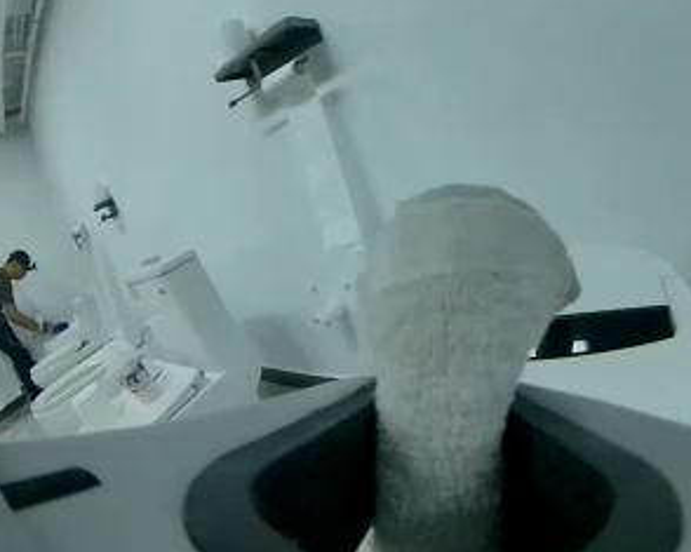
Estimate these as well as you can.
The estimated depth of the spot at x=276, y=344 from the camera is 143.7 cm.
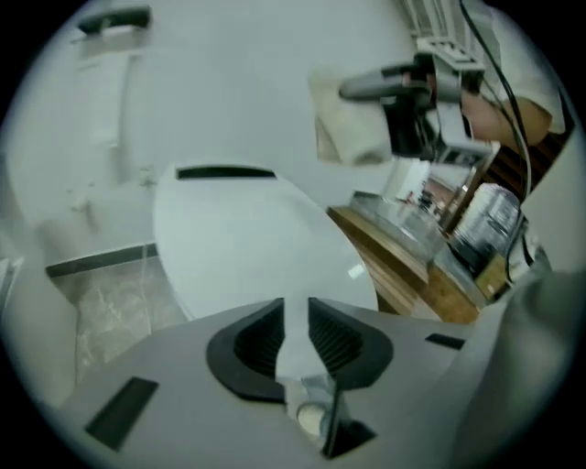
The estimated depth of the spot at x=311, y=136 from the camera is 73.5 cm.
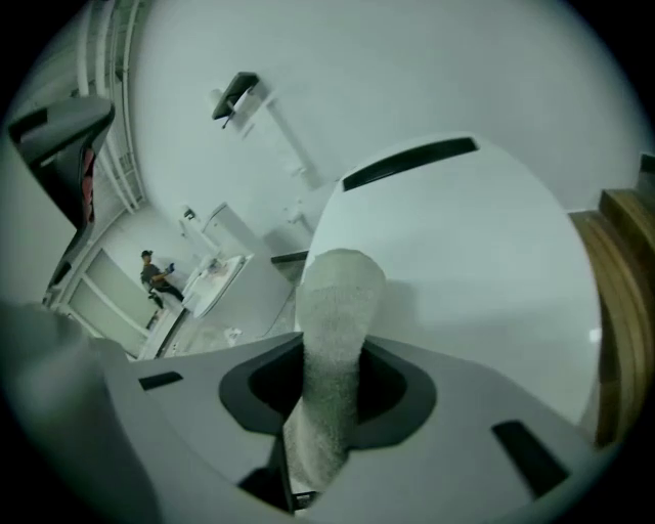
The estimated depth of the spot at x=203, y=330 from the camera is 138.4 cm.
